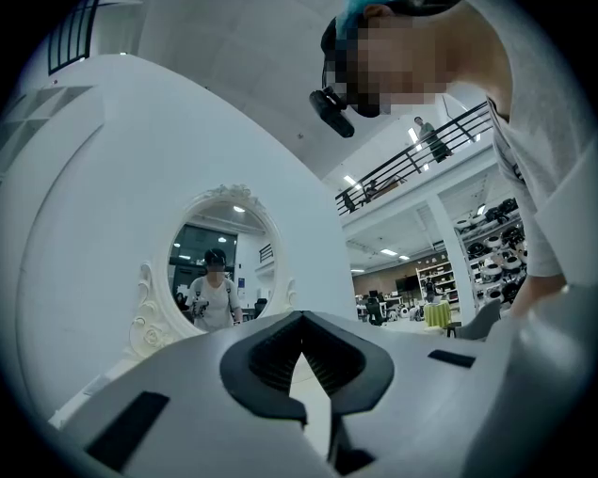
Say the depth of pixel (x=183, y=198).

0.47 m

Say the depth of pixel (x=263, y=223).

0.68 m

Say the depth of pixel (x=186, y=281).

0.42 m

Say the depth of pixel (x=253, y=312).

0.52 m

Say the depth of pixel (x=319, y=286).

0.75 m

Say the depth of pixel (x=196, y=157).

0.55 m

